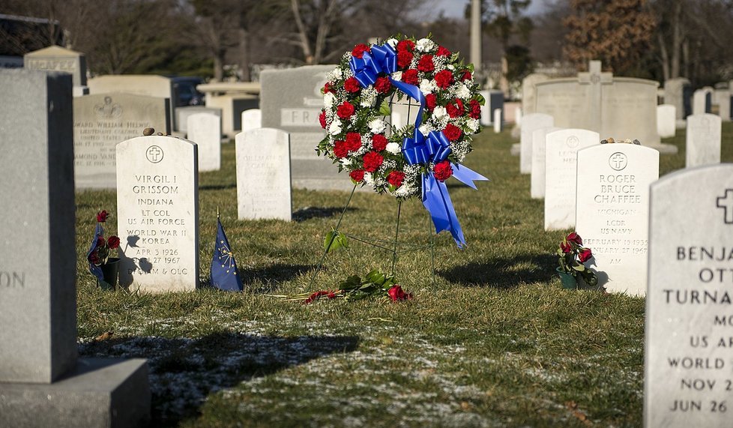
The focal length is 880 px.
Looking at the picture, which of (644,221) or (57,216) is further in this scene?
(644,221)

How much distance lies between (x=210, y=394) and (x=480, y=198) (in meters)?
8.57

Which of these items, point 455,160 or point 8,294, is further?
point 455,160

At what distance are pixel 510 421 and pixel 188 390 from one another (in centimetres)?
163

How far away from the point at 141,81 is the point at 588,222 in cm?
1918

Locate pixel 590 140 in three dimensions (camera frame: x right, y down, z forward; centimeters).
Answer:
(237, -78, 932)

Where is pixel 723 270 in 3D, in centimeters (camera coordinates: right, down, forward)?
(152, 24, 376)

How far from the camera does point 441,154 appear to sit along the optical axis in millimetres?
6184

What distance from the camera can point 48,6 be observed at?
28016 millimetres

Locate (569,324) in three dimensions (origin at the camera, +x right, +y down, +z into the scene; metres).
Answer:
(1.35, 0.74, 5.86)

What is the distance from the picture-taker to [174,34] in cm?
4462

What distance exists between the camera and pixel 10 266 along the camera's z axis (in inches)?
152

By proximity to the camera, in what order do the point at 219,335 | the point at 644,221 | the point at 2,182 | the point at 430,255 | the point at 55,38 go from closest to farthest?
the point at 2,182, the point at 219,335, the point at 644,221, the point at 430,255, the point at 55,38

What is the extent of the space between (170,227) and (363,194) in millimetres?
6715

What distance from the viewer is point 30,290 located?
152 inches

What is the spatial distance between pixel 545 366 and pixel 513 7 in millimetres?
44983

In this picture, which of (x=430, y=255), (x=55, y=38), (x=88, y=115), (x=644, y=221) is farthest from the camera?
(x=55, y=38)

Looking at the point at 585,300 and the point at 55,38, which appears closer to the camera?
the point at 585,300

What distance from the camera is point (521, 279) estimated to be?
7250 mm

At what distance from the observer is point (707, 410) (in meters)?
3.82

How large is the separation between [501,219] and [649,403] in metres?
6.68

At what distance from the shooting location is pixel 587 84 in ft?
63.3

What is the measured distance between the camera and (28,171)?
3.82 meters
